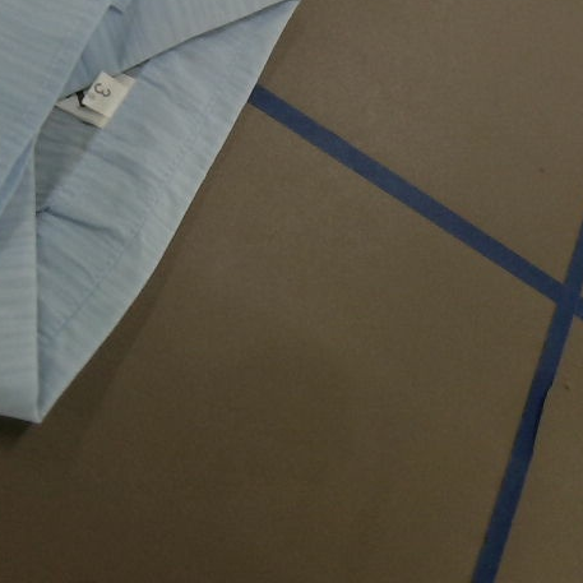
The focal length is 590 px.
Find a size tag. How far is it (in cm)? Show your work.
Position in the image: (96, 103)
Endpoints: (79, 118), (108, 74)
Apparent size = sqrt((108 - 79)^2 + (118 - 74)^2) = 53 px
True size ≈ 2.1 cm
Depth = focal length * true size / apparent size = 590 * 2.1 / 53 = 23.4 cm
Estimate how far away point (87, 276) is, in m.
0.203
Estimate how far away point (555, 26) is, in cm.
30.3
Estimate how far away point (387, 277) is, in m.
0.240
